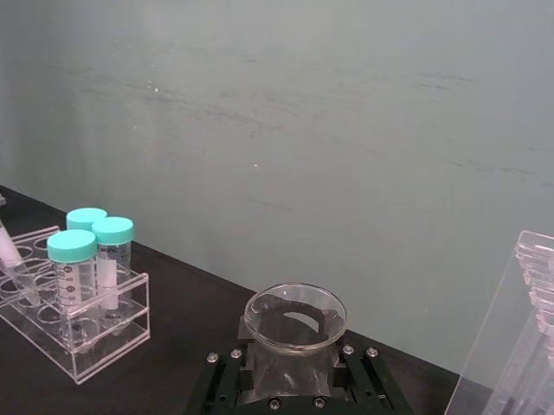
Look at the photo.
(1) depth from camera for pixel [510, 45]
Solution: 527 millimeters
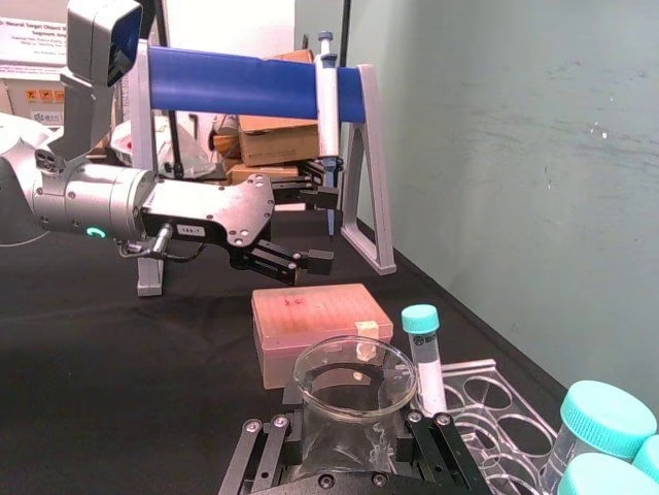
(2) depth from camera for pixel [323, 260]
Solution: 288 millimeters
